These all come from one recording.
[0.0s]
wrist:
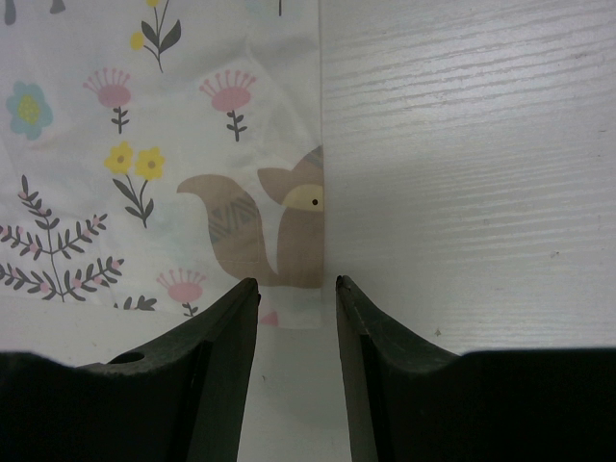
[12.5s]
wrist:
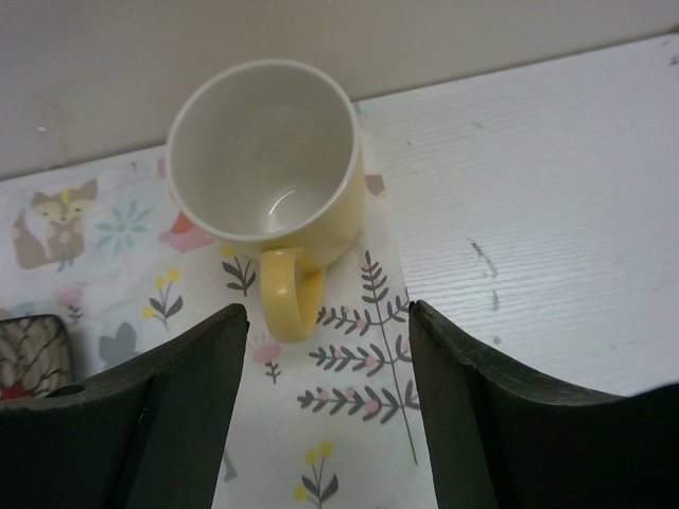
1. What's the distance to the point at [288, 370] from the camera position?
Approx. 241 mm
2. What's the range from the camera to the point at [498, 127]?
Approx. 267 mm
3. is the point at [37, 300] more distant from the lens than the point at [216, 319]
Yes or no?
Yes
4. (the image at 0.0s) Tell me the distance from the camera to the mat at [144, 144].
Approx. 175 mm
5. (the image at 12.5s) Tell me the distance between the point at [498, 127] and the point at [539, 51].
Approx. 59 mm
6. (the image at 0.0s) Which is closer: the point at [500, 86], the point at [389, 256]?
The point at [500, 86]
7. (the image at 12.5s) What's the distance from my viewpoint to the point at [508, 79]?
Approx. 275 mm
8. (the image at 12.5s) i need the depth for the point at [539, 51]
Approx. 271 mm
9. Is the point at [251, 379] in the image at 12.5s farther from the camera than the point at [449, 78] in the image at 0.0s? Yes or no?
Yes
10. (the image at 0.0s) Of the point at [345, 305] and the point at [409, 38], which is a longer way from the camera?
The point at [409, 38]
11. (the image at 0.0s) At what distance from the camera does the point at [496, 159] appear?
Approx. 147 mm
